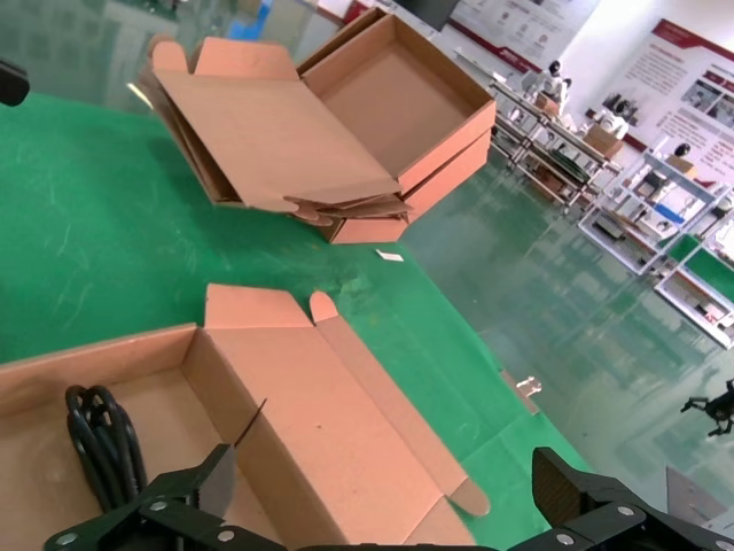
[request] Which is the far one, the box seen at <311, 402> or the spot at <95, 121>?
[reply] The spot at <95, 121>.
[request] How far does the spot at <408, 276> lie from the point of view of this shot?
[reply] About 76 cm.
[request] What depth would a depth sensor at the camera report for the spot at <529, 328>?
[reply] About 265 cm.
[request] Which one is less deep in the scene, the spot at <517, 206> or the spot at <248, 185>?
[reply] The spot at <248, 185>.
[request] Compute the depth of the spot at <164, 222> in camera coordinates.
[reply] About 53 cm.
